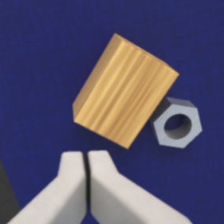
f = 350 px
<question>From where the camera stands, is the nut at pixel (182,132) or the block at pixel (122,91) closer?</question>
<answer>block</answer>
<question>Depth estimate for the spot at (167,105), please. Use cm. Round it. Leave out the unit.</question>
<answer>31</answer>
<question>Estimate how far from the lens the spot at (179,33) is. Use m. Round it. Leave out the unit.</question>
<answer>0.31</answer>
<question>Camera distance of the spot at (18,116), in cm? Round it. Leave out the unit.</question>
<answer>31</answer>
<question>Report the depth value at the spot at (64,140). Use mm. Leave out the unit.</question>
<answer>328</answer>
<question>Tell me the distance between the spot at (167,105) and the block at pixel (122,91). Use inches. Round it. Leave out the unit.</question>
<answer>2</answer>
